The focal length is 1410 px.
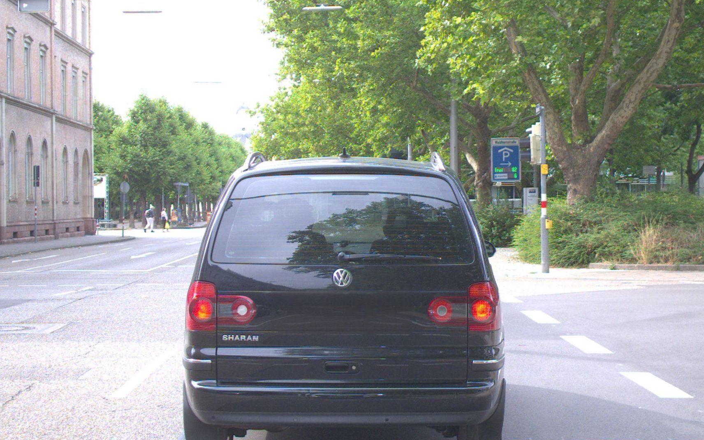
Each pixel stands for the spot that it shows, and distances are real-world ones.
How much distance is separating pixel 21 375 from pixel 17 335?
153 inches

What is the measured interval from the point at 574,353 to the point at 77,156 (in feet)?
197

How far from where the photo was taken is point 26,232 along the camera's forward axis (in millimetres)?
57313

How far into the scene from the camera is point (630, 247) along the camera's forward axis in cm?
2995

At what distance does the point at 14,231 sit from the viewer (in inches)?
2197

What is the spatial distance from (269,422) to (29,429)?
2.85m

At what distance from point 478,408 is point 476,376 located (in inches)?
6.1

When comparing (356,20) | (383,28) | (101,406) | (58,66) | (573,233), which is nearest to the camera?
(101,406)

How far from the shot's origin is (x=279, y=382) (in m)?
6.86

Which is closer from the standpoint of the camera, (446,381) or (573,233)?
(446,381)

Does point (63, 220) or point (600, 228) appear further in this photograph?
point (63, 220)

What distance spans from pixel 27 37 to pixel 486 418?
54.3 m

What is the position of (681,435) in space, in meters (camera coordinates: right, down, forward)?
(2.12, 1.38, 9.06)

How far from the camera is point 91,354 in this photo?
13417 millimetres

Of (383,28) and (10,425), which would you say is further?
(383,28)

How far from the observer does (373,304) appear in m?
6.76

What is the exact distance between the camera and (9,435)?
29.4 ft

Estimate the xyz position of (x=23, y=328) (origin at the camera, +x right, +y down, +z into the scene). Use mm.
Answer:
(-3767, 1241, 16199)

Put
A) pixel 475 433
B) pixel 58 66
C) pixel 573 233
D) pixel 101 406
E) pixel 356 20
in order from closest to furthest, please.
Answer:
pixel 475 433, pixel 101 406, pixel 573 233, pixel 356 20, pixel 58 66

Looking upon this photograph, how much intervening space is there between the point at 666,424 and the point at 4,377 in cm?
548

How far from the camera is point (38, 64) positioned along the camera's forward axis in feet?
198

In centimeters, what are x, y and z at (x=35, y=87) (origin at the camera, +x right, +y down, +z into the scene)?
(-1347, -560, 6012)

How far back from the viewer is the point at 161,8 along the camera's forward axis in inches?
1948
